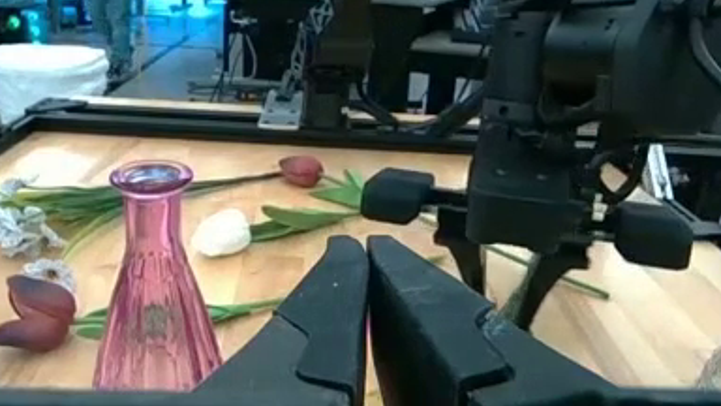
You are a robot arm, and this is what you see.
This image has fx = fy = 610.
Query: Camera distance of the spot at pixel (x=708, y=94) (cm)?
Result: 29.0 cm
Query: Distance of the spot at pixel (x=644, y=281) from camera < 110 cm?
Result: yes
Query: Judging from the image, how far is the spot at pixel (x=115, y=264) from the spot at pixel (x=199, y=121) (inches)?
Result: 13.3 in
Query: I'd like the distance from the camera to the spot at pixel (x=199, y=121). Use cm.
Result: 75.5 cm
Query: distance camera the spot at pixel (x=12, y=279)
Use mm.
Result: 357 mm
